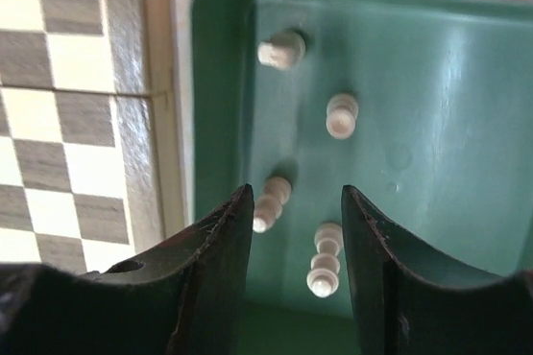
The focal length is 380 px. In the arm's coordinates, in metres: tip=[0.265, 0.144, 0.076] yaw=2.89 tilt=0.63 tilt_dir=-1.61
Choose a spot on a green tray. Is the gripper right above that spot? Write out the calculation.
Green tray: at (481, 141)
Spot straight below the gripper: (316, 150)
Offset right in the picture ≈ 0.086 m
Offset up in the picture ≈ 0.010 m
Picture right, in the arm's axes = (cos(yaw), sin(yaw)) = (cos(2.89), sin(2.89)) = (-0.969, 0.249)
Picture up, in the arm's axes = (-sin(yaw), cos(yaw)) = (-0.249, -0.969)
Move = offset right * picture right + offset up * picture up = 0.086 * (-0.969, 0.249) + 0.010 * (-0.249, -0.969) = (-0.086, 0.012) m
Target = tip + move = (0.265, 0.144) + (-0.086, 0.012) = (0.179, 0.156) m
Length of the move = sqrt((-0.086)^2 + 0.012^2) = 0.087 m
Lined up (within 0.02 m)? 0.087 >= 0.02, so no
